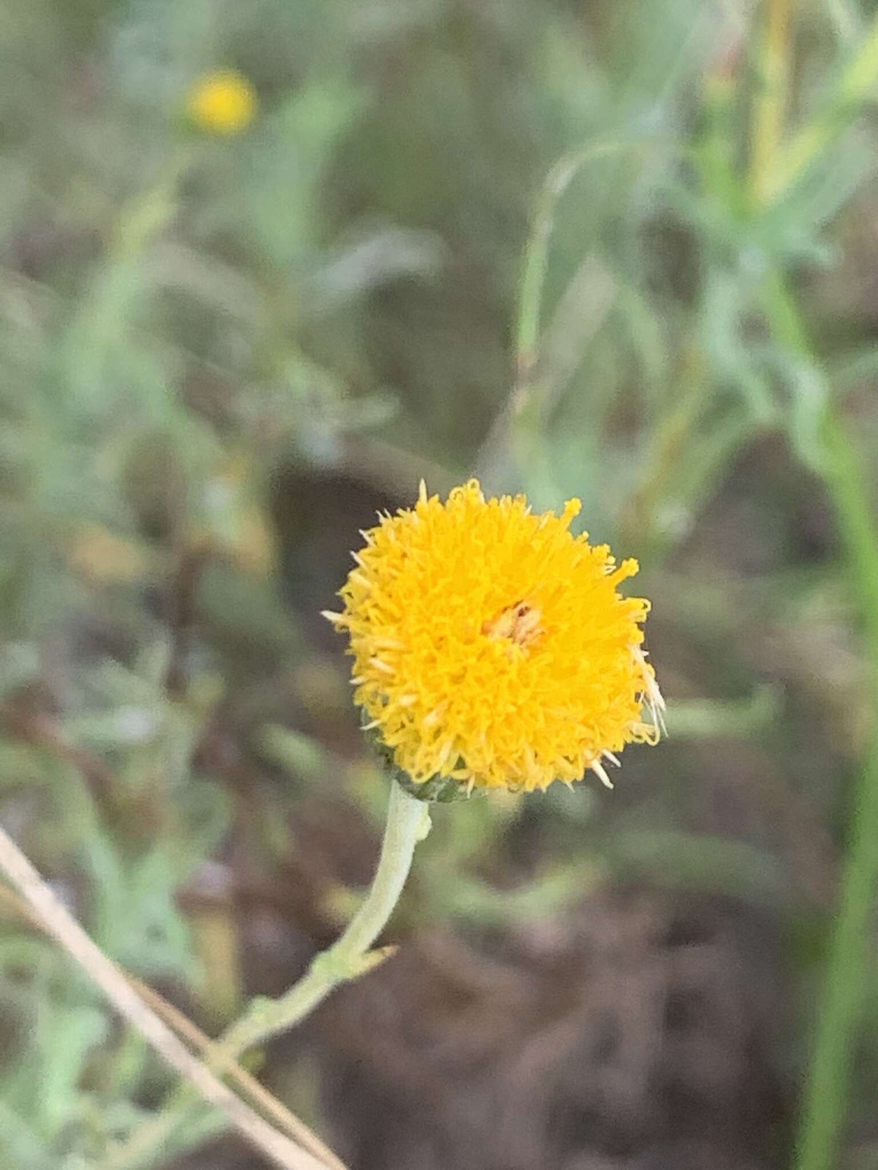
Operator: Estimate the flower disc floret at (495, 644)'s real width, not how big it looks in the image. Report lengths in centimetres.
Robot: 1.5
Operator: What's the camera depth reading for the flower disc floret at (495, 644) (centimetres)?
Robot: 8.6
